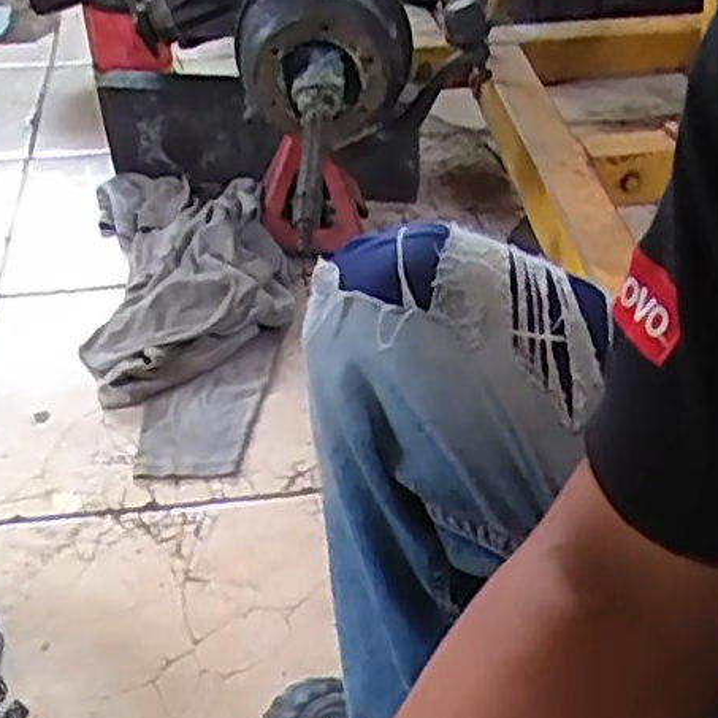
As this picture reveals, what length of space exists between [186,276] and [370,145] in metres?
0.27

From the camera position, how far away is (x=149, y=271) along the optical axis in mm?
1128

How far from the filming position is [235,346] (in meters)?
1.04

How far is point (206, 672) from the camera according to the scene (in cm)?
76.5

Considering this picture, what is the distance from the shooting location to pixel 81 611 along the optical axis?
0.80m

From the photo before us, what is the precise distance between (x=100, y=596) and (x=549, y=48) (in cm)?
89.0

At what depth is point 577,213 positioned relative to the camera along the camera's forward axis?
3.241 ft

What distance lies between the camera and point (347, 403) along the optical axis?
45.4 cm

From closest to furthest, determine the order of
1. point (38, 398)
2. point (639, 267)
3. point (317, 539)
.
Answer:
point (639, 267) < point (317, 539) < point (38, 398)

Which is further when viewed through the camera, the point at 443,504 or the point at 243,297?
the point at 243,297

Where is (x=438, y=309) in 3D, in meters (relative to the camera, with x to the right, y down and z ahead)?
(0.037, -0.023, 0.439)

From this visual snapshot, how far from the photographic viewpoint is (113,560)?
2.785ft

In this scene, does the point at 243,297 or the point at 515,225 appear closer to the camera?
the point at 243,297

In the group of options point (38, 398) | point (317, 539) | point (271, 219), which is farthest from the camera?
point (271, 219)

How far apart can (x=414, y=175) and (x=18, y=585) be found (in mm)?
761

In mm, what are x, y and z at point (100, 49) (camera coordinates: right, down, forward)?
(-342, -409, 1241)

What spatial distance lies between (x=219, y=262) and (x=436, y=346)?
0.70 metres

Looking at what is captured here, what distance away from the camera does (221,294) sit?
1.05 metres

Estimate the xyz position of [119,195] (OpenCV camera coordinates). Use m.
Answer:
(-0.306, -0.209, 1.196)

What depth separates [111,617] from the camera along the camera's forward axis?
800 millimetres

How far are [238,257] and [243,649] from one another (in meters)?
0.49

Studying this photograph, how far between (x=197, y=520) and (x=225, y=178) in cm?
52.7

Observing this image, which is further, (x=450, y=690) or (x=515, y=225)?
(x=515, y=225)
